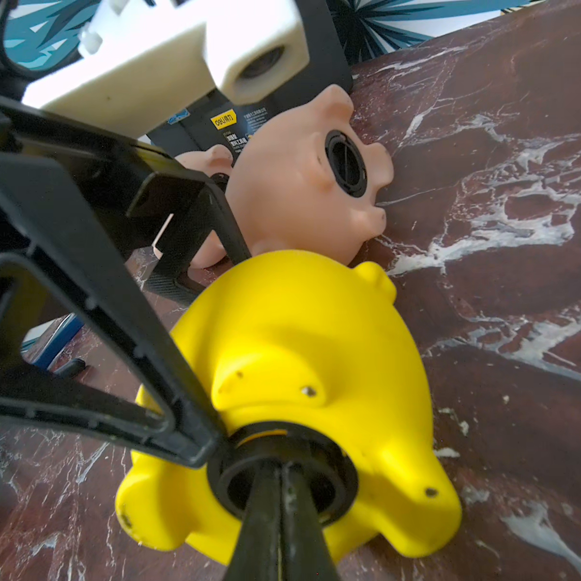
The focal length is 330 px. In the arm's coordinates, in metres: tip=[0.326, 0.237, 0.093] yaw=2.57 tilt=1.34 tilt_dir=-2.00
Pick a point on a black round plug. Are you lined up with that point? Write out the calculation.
Black round plug: at (236, 485)
Where the gripper would land, going straight down: (279, 472)
Error right in the picture ≈ -0.011 m
Error up in the picture ≈ -0.003 m
Picture right, in the arm's axes = (cos(yaw), sin(yaw)) = (cos(2.57), sin(2.57)) = (-0.841, 0.541)
Picture up, in the arm's axes = (-sin(yaw), cos(yaw)) = (-0.541, -0.841)
Move = error right * picture right + error up * picture up = -0.011 * (-0.841, 0.541) + (-0.003) * (-0.541, -0.841) = (0.011, -0.003) m
Target = tip + move = (0.326, 0.237) + (0.011, -0.003) = (0.337, 0.234) m
Distance to move = sqrt(0.011^2 + (-0.003)^2) = 0.011 m
Lined up (within 0.02 m)? 0.011 < 0.02, so yes
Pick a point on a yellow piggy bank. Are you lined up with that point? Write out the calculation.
Yellow piggy bank: at (299, 342)
Where the gripper would land, going straight down: (279, 472)
Error right in the picture ≈ 0.020 m
Error up in the picture ≈ 0.021 m
Picture right, in the arm's axes = (cos(yaw), sin(yaw)) = (cos(2.57), sin(2.57)) = (-0.841, 0.541)
Picture up, in the arm's axes = (-sin(yaw), cos(yaw)) = (-0.541, -0.841)
Move = error right * picture right + error up * picture up = 0.020 * (-0.841, 0.541) + 0.021 * (-0.541, -0.841) = (-0.028, -0.007) m
Target = tip + move = (0.326, 0.237) + (-0.028, -0.007) = (0.298, 0.230) m
Distance to move = sqrt((-0.028)^2 + (-0.007)^2) = 0.029 m
Lined up (within 0.02 m)? 0.029 >= 0.02, so no
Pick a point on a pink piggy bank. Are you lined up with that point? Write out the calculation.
Pink piggy bank: at (299, 201)
Where the gripper would land, going straight down: (279, 472)
Error right in the picture ≈ 0.013 m
Error up in the picture ≈ 0.135 m
Picture right, in the arm's axes = (cos(yaw), sin(yaw)) = (cos(2.57), sin(2.57)) = (-0.841, 0.541)
Picture up, in the arm's axes = (-sin(yaw), cos(yaw)) = (-0.541, -0.841)
Move = error right * picture right + error up * picture up = 0.013 * (-0.841, 0.541) + 0.135 * (-0.541, -0.841) = (-0.084, -0.107) m
Target = tip + move = (0.326, 0.237) + (-0.084, -0.107) = (0.242, 0.130) m
Distance to move = sqrt((-0.084)^2 + (-0.107)^2) = 0.136 m
Lined up (within 0.02 m)? 0.136 >= 0.02, so no
